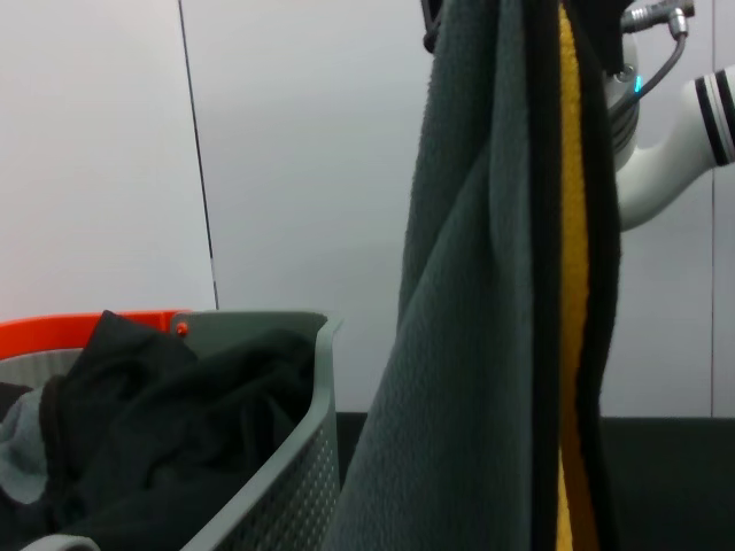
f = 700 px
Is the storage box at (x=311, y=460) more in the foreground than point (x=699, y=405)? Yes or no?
Yes
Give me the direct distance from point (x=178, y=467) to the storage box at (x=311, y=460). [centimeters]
6 cm
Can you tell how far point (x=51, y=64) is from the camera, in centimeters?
57 cm
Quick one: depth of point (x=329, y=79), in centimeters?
75 cm
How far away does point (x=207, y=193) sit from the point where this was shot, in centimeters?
79 cm
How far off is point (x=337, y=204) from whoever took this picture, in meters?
0.77 m
